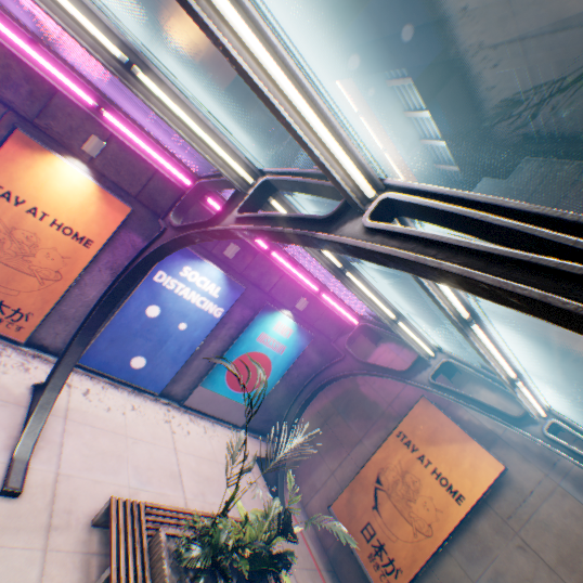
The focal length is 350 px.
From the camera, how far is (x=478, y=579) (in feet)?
26.7

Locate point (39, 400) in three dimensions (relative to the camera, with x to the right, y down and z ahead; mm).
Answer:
(-5323, 2284, 7491)

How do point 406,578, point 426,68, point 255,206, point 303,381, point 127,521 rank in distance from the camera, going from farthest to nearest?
point 303,381, point 426,68, point 406,578, point 127,521, point 255,206

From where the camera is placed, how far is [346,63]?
12379 mm

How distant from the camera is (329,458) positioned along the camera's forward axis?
12.2 m

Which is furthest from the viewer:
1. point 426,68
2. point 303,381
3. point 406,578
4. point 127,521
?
point 303,381

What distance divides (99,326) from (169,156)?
13.8 ft

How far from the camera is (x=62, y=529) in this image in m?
6.10

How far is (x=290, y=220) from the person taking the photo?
4.28 metres

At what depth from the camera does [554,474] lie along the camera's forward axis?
8.14 meters

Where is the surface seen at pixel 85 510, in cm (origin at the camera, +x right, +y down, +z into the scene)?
(-384, 407, 664)

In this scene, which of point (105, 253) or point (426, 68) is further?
point (426, 68)

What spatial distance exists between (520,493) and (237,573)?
673cm

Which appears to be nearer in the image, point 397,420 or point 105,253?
point 105,253

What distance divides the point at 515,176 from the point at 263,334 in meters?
11.2

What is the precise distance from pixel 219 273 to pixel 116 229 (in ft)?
9.66

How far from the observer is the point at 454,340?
37.2ft

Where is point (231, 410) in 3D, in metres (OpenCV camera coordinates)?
(-2.15, 4.23, 12.62)

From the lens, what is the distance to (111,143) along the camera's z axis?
7983 millimetres

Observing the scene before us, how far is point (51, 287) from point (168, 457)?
5.27 metres

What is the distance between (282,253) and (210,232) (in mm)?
4235

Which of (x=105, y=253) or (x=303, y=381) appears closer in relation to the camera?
(x=105, y=253)

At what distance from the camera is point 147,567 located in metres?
5.89
